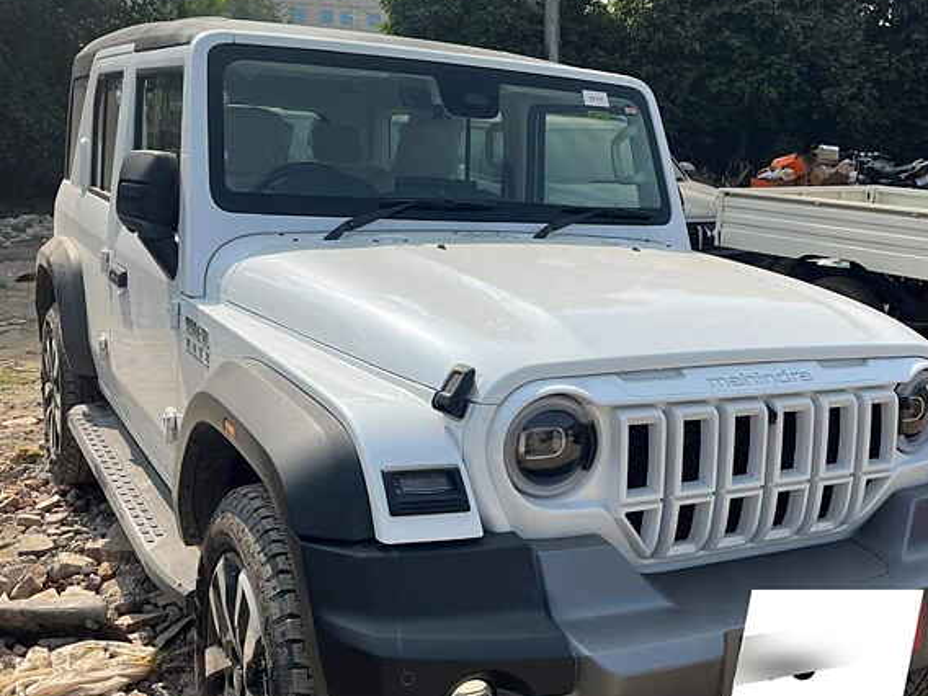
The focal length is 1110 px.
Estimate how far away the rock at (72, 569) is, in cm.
392.0
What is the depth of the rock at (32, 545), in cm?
416.0
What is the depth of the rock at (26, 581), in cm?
373.8
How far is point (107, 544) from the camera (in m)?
4.10
